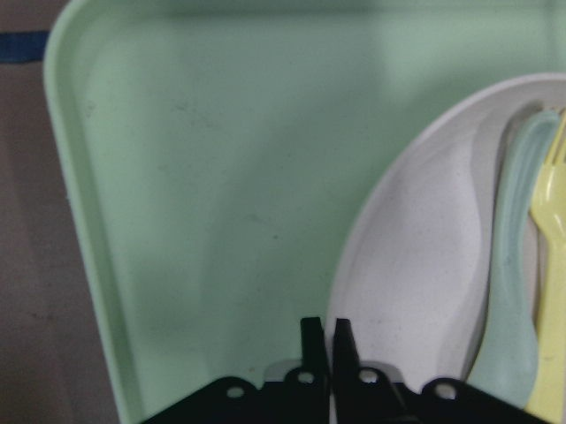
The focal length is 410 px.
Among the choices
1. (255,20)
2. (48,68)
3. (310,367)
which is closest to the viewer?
(310,367)

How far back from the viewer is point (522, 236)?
189mm

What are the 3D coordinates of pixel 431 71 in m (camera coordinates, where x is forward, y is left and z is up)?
(0.194, -0.066, 0.066)

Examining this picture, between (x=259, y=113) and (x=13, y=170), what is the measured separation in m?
0.094

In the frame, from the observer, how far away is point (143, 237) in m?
0.162

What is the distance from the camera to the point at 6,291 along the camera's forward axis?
154 millimetres

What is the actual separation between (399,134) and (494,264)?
0.074 meters

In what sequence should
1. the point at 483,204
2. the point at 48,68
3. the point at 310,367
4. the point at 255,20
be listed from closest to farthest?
the point at 310,367 < the point at 48,68 < the point at 255,20 < the point at 483,204

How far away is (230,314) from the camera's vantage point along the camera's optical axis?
178 mm

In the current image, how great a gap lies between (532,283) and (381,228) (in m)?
0.087

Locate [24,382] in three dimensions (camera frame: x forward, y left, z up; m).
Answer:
(0.159, 0.103, -0.067)

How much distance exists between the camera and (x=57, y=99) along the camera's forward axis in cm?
14.5

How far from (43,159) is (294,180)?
0.097 metres

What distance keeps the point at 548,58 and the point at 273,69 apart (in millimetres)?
152

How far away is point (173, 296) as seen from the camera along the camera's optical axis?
0.555 feet

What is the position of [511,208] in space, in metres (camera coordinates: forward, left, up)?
(0.184, -0.099, 0.002)

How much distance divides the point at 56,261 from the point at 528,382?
0.212m

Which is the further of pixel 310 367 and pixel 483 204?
pixel 483 204

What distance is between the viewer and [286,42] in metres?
0.171

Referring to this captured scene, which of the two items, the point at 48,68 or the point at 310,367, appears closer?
the point at 310,367

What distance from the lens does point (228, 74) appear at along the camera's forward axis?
16.5 cm

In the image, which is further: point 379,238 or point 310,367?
point 379,238

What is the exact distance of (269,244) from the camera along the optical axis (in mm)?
179
